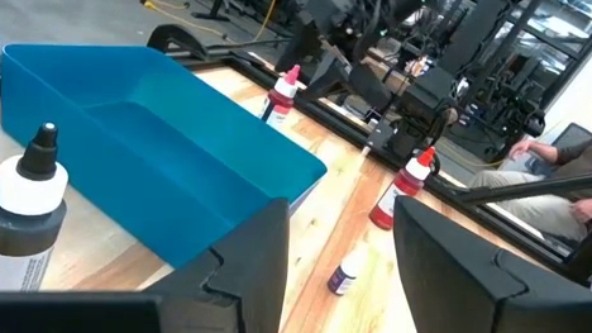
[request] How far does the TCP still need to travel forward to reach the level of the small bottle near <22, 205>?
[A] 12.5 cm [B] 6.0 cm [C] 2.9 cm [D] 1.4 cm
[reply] B
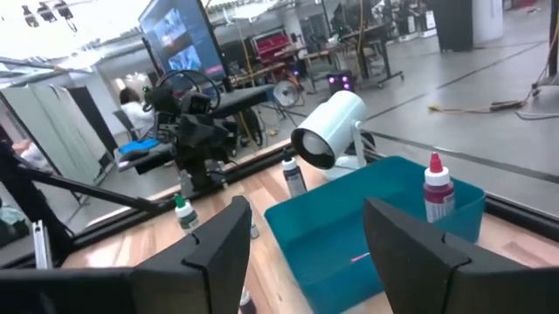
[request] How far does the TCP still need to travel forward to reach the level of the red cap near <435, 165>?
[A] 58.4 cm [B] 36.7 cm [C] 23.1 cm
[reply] C
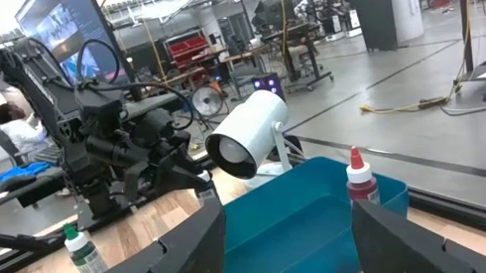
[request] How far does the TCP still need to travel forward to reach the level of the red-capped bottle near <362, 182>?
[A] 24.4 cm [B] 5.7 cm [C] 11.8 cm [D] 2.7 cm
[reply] A
